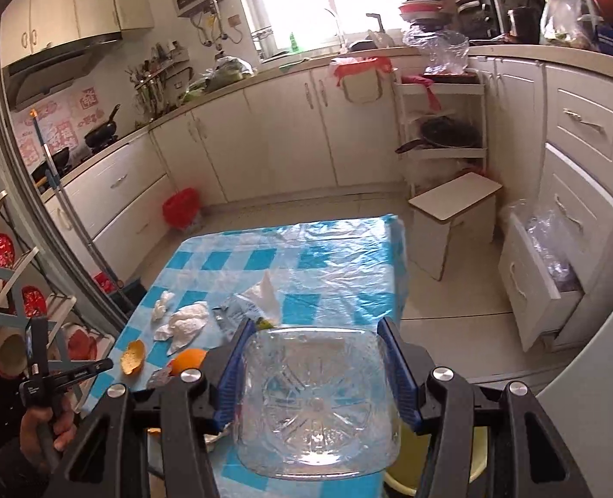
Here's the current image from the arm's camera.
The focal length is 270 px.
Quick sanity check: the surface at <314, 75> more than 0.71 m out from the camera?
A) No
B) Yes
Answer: B)
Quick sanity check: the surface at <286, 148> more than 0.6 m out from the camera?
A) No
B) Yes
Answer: B)
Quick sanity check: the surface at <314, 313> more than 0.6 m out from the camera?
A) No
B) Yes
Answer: A)
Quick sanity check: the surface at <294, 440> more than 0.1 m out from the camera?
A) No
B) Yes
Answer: A)
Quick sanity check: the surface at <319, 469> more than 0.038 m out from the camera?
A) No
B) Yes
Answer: B)
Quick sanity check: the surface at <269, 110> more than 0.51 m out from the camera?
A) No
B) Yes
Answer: B)
